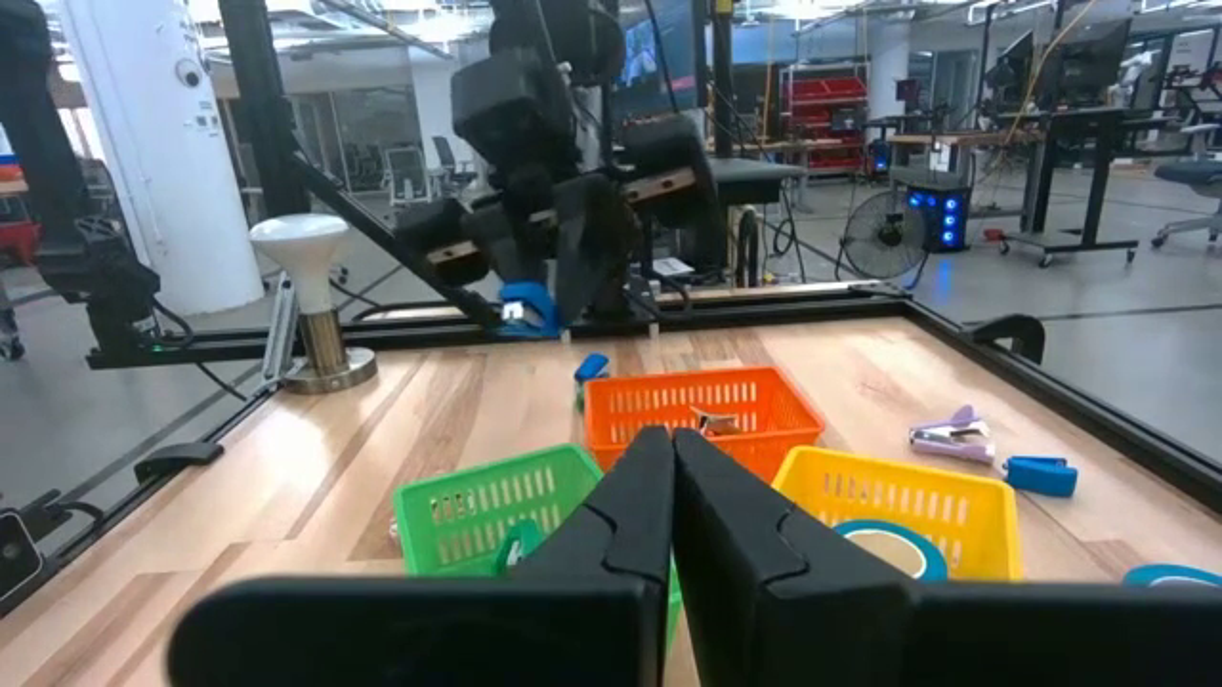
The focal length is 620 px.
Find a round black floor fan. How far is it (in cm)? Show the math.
Pixel: (884, 250)
Opposite edges: (849, 223), (926, 251)
Span in the image = √((926 − 849)² + (251 − 223)²) = 82 px
Actual span ≈ 46.6 cm
Depth = focal length × actual span ÷ span in the image = 620 × 46.6 ÷ 82 = 352.3 cm
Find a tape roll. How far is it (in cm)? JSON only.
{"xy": [888, 541], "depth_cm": 33.1}
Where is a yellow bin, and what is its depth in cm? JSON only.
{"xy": [957, 506], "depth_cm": 32.8}
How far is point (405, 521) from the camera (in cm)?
32.3
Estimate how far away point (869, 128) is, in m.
4.043
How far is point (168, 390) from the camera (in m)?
2.658
